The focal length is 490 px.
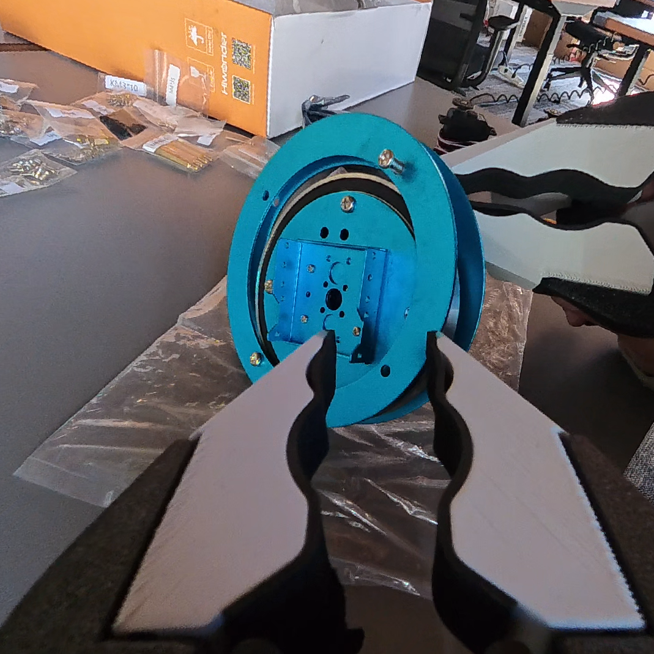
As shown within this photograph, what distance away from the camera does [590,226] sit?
0.177 meters

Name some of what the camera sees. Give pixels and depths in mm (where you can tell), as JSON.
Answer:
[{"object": "clear plastic bag", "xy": [182, 405]}, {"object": "screw", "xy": [392, 159], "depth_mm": 169}, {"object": "round blue disc assembly", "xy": [341, 240], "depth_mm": 182}]

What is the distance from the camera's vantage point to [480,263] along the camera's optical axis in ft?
0.537

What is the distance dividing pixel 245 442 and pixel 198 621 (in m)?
0.035

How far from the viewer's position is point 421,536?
18.3cm

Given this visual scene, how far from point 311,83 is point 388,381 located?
15.05 inches

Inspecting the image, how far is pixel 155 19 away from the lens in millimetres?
433

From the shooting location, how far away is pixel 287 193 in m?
0.203

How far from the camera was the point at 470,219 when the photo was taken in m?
0.168

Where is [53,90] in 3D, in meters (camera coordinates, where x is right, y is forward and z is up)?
(-0.209, 0.445, 0.181)

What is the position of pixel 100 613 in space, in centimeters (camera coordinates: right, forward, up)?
(-2.9, 6.4, -3.7)

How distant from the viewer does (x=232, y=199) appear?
360 millimetres

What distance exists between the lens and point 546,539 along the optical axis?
0.067 metres
